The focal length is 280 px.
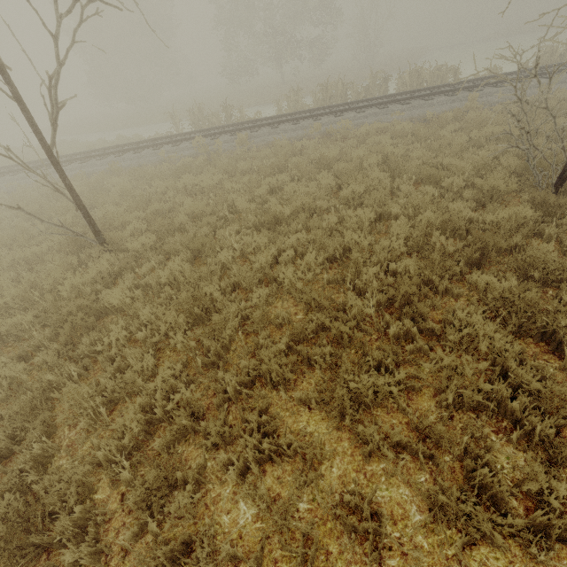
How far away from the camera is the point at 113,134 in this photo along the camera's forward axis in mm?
27625

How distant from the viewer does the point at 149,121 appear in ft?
93.0

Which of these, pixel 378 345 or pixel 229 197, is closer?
pixel 378 345

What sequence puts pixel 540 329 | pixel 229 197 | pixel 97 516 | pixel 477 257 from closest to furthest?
1. pixel 97 516
2. pixel 540 329
3. pixel 477 257
4. pixel 229 197

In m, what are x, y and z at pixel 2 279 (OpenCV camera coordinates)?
(-6.09, -0.09, 6.14)

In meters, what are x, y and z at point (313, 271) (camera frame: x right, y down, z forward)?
(0.53, -0.22, 5.10)

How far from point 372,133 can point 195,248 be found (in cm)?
862

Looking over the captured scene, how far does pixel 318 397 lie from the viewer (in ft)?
11.1

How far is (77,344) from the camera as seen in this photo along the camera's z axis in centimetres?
471

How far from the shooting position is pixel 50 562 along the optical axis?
107 inches

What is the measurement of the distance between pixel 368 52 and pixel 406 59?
4.15 m

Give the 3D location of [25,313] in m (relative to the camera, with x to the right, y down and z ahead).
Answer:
(-4.96, 0.57, 5.45)

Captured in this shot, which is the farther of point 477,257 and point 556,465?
point 477,257

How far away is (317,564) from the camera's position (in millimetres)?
2410

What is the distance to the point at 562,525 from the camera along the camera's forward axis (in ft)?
6.88

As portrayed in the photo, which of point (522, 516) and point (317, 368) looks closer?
point (522, 516)

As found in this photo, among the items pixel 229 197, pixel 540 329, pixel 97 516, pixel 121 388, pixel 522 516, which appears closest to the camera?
pixel 522 516

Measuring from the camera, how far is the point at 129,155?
45.8 ft

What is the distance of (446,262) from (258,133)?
457 inches

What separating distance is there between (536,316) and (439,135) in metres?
8.27

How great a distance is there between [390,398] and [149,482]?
2706 millimetres

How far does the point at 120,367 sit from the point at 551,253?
6.52 m

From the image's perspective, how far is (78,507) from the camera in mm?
2738
